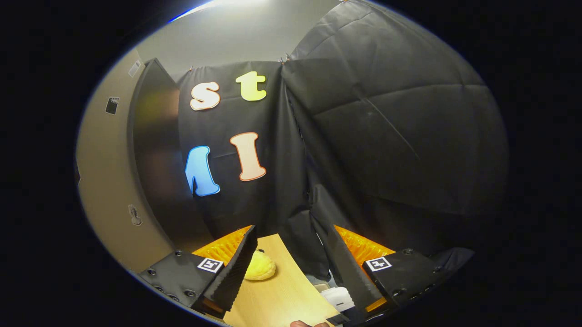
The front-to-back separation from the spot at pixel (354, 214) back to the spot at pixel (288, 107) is 27.0 centimeters.
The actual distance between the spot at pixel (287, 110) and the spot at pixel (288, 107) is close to 2.7 centimeters.
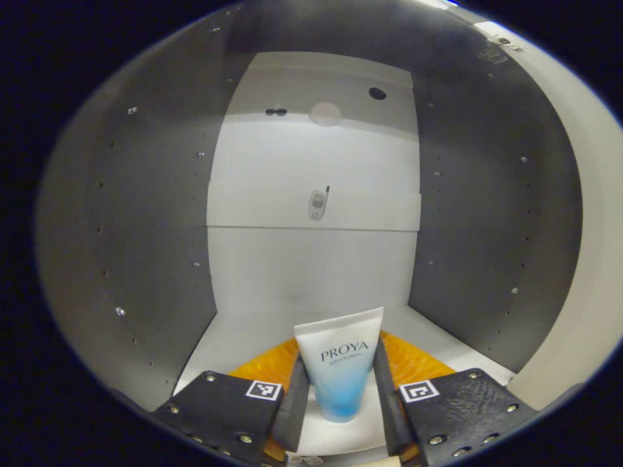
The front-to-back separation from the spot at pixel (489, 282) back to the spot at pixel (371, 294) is 20.4 centimeters.
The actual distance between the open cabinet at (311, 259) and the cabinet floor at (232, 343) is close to 22.8 centimeters.
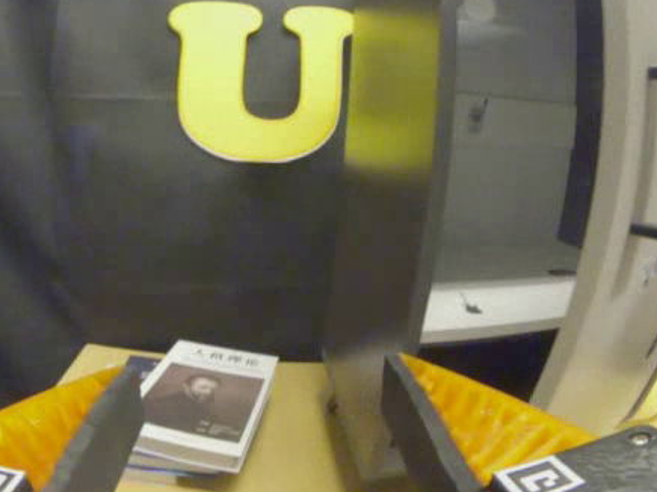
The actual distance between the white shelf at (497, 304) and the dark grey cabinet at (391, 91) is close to 34.3 centimeters.
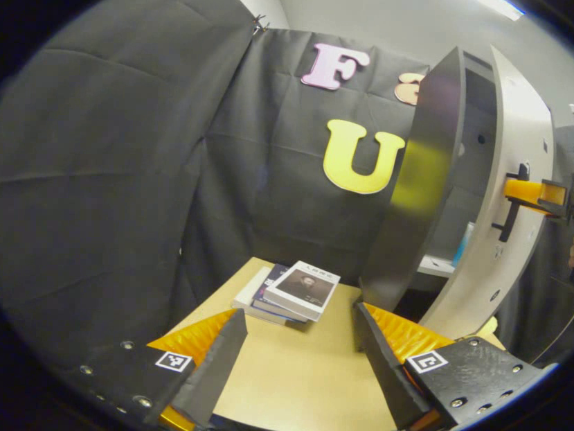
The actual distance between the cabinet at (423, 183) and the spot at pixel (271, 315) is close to 71.5 centimeters.
